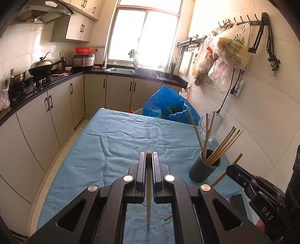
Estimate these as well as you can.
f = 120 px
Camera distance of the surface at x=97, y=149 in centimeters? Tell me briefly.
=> The camera is 38.3 centimeters from the surface at x=97, y=149.
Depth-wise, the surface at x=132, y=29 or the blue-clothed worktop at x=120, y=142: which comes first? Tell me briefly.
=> The blue-clothed worktop at x=120, y=142 is nearer.
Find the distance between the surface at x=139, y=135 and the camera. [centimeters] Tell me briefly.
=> The surface at x=139, y=135 sits about 50.8 centimeters away.
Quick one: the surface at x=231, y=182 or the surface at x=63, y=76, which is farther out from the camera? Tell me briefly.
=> It would be the surface at x=63, y=76.
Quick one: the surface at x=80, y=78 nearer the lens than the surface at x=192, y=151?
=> Nope.
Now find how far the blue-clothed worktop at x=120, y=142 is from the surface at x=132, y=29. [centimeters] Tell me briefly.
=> Somewhere around 206.3 centimeters.
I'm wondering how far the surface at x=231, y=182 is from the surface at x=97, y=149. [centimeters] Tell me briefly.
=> Best guess: 56.4 centimeters.
